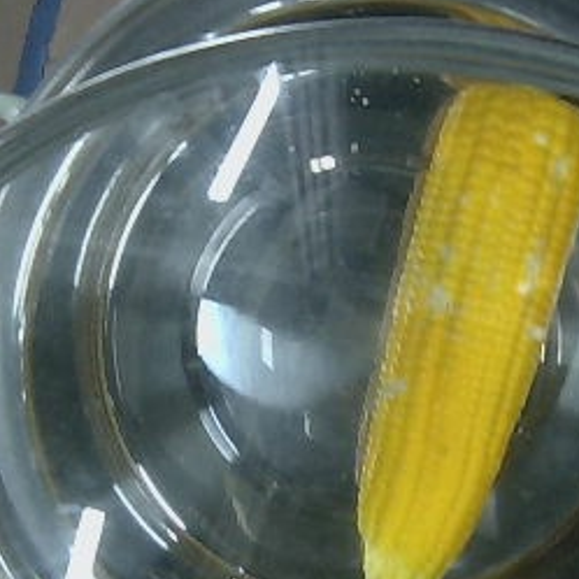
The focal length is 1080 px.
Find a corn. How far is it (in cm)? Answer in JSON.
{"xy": [505, 191], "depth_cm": 31.9}
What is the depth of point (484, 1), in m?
0.289
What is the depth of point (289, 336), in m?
0.347
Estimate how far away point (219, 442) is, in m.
0.354
